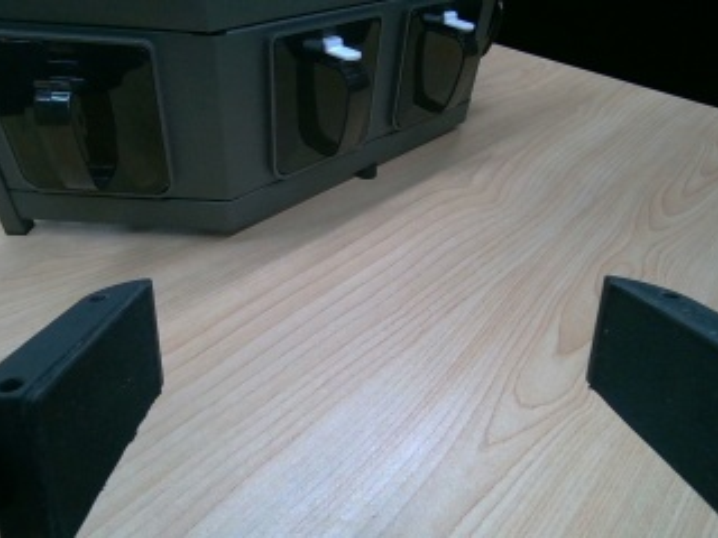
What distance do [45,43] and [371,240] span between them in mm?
227

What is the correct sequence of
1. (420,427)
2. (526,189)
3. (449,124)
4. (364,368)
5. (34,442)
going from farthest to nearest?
(449,124) → (526,189) → (364,368) → (420,427) → (34,442)

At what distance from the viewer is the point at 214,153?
29.3 cm

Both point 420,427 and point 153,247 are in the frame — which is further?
point 153,247

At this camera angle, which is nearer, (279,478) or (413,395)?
(279,478)

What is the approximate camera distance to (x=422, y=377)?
0.263 meters

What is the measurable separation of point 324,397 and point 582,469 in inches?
4.93

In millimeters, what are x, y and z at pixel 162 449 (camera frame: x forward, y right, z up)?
(218, -91, -83)

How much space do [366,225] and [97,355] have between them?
0.993ft

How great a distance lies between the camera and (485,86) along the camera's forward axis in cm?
61.7

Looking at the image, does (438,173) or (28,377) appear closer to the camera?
(28,377)

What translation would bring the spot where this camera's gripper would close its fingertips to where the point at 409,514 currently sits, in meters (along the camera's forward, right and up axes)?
(0.094, 0.020, -0.097)

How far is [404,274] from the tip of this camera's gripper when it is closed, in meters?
0.216

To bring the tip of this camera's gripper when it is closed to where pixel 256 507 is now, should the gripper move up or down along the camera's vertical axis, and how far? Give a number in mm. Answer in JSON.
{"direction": "down", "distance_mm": 94}

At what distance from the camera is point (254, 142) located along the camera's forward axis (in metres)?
0.308

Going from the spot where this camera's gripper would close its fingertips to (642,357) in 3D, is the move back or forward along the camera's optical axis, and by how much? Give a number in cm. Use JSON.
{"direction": "back", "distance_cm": 2.4}

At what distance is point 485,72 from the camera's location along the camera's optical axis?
25.85 inches

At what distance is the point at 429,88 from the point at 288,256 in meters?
0.190

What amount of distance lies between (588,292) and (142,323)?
307 millimetres

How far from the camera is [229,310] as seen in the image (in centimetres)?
28.8

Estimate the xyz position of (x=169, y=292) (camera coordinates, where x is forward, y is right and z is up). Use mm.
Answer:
(295, -118, -15)

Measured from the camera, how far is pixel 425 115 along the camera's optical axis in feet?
1.454

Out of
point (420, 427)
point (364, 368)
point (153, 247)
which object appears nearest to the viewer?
point (420, 427)

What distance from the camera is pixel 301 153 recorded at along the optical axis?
13.57 inches

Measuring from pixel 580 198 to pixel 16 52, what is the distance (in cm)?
41.1

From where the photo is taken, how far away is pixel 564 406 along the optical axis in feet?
0.847

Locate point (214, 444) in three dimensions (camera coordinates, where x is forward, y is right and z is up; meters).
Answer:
(0.222, -0.068, -0.082)
